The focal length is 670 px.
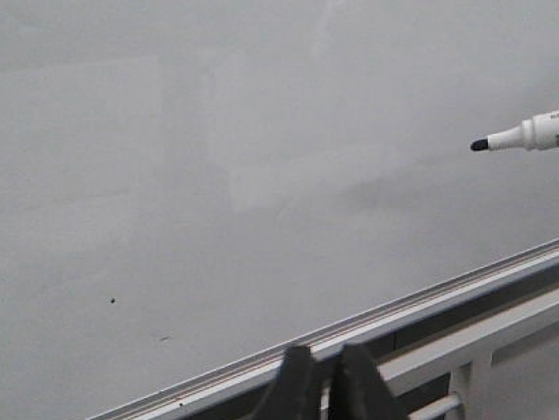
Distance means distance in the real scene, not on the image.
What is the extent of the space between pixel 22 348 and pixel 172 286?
6.5 cm

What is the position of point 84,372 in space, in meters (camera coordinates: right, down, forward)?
(-0.086, 0.072, 0.308)

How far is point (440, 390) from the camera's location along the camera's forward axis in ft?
1.523

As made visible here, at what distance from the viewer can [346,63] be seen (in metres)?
0.308

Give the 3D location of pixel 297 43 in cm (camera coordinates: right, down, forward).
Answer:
(0.8, -7.2, 29.2)

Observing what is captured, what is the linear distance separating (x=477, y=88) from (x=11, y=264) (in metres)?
0.241

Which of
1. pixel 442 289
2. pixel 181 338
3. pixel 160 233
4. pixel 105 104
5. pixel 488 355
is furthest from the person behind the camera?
pixel 488 355

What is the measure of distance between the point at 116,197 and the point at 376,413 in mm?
211

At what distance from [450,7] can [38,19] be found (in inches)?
7.43

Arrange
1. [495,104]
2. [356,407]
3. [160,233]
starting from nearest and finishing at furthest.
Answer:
[356,407], [160,233], [495,104]

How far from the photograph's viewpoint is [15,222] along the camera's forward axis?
266mm

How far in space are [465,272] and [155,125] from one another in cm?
22.8

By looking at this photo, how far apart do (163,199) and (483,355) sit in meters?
0.268

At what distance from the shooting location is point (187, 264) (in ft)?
1.019

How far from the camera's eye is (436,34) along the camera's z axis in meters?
0.327

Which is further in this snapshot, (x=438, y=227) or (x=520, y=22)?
(x=438, y=227)

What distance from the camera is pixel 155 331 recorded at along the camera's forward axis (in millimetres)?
317

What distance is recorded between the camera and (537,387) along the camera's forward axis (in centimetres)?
53.0

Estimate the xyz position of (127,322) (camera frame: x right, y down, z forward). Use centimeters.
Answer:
(-6.7, 5.0, 30.8)

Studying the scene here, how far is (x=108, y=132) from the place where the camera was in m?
0.268

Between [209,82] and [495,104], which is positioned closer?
[209,82]

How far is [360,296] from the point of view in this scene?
375 millimetres

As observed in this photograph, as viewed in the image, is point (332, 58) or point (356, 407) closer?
point (356, 407)
